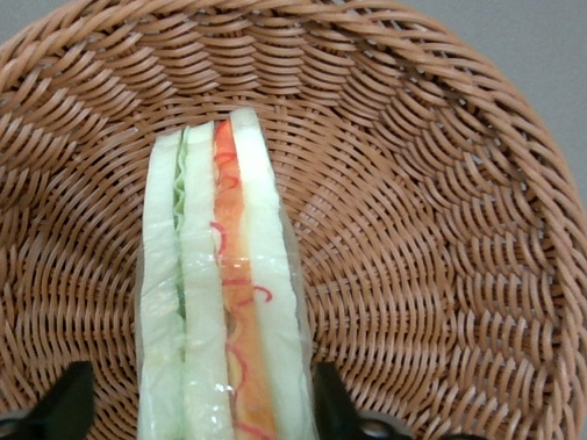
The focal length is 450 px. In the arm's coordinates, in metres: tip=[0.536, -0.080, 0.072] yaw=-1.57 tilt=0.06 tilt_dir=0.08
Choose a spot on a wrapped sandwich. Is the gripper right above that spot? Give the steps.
Wrapped sandwich: pixel (220, 331)
Going straight down, the gripper lands at: (206, 376)
Gap right in the image ≈ 0.007 m
Gap up in the image ≈ 0.027 m
Image right, in the arm's axes = (cos(yaw), sin(yaw)) = (cos(-1.57), sin(-1.57)) = (0.001, -1.000)
Image up, in the arm's axes = (-sin(yaw), cos(yaw)) = (1.000, 0.001)
Move = gap right × image right + gap up × image up = 0.007 × (0.001, -1.000) + 0.027 × (1.000, 0.001) = (0.027, -0.007) m
Goal = tip + move = (0.536, -0.080) + (0.027, -0.007) = (0.563, -0.087) m
Length of the move = √(0.027² + (-0.007)²) = 0.028 m
Lined up (within 0.02 m)? 0.028 ≥ 0.02, so no
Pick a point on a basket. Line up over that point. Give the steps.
Basket: pixel (422, 180)
Going straight down, the gripper lands at: (206, 376)
Gap right in the image ≈ 0.098 m
Gap up in the image ≈ 0.070 m
Image right, in the arm's axes = (cos(yaw), sin(yaw)) = (cos(-1.57), sin(-1.57)) = (0.001, -1.000)
Image up, in the arm's axes = (-sin(yaw), cos(yaw)) = (1.000, 0.001)
Move = gap right × image right + gap up × image up = 0.098 × (0.001, -1.000) + 0.070 × (1.000, 0.001) = (0.070, -0.098) m
Goal = tip + move = (0.536, -0.080) + (0.070, -0.098) = (0.606, -0.178) m
Length of the move = √(0.070² + (-0.098)²) = 0.120 m
Lined up already (within 0.02 m)? 0.120 ≥ 0.02, so no
